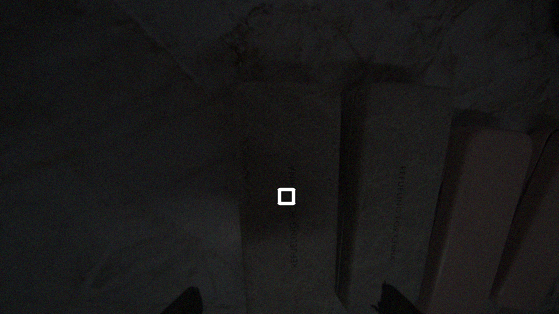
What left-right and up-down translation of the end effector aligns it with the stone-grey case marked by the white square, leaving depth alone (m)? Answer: Left: 0.002 meters, up: 0.022 meters.
